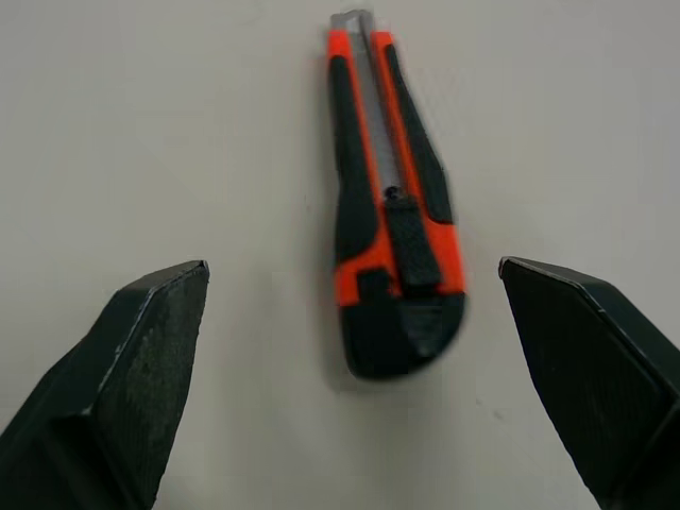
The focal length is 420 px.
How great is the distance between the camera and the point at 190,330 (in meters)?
0.087

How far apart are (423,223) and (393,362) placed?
4.4 centimetres

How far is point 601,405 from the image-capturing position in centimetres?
6.5

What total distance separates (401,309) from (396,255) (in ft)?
0.054

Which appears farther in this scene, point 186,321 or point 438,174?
point 438,174

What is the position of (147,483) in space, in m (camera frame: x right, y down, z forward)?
(-0.031, 0.037, 0.065)

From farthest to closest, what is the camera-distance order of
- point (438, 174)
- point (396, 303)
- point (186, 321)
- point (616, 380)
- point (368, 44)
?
point (368, 44) → point (438, 174) → point (396, 303) → point (186, 321) → point (616, 380)

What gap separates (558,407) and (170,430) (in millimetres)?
71

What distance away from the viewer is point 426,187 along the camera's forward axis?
13.8cm

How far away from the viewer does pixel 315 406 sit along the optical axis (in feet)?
0.399

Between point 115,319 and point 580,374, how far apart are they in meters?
0.077

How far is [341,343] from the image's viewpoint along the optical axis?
0.132 metres

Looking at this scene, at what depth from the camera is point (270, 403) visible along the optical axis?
0.395 feet

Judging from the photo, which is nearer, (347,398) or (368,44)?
(347,398)

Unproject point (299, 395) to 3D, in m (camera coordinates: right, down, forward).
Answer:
(-0.012, 0.043, 0.123)

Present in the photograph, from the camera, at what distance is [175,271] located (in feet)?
0.275

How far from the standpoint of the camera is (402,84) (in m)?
0.167

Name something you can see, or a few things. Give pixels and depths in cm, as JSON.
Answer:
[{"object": "utility knife", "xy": [389, 244], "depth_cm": 12.6}]
